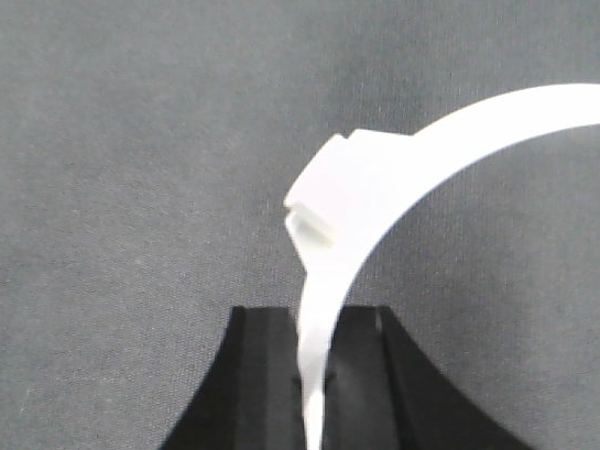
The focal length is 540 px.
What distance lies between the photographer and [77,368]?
33.2 centimetres

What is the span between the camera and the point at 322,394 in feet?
0.319

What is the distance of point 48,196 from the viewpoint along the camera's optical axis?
1.156 ft

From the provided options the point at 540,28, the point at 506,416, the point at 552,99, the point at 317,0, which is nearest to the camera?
the point at 552,99

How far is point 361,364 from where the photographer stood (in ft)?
0.321

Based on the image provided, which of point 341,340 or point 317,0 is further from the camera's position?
point 317,0

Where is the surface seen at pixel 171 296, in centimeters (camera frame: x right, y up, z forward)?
(-7.6, -4.2, 32.9)

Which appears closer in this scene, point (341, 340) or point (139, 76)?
point (341, 340)

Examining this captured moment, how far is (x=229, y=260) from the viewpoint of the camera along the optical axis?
32.6cm

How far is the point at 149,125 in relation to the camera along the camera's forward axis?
1.142 ft

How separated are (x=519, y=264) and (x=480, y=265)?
0.020 m

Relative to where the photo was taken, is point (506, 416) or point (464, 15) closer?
point (506, 416)

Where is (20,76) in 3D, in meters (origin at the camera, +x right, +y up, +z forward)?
(-0.188, 0.101, 0.370)

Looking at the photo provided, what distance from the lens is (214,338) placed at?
32.1cm

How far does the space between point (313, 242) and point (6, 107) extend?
13.36 inches

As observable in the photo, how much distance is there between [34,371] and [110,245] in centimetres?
8.6

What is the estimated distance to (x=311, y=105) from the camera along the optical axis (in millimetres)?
331

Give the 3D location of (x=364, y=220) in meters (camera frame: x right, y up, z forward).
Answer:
(0.012, 0.001, 0.100)

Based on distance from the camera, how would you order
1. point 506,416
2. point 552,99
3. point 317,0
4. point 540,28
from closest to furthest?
point 552,99 < point 506,416 < point 540,28 < point 317,0

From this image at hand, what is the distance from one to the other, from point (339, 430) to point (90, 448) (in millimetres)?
286

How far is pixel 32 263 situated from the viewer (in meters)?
0.347

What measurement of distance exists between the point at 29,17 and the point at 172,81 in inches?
4.70

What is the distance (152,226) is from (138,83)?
96mm
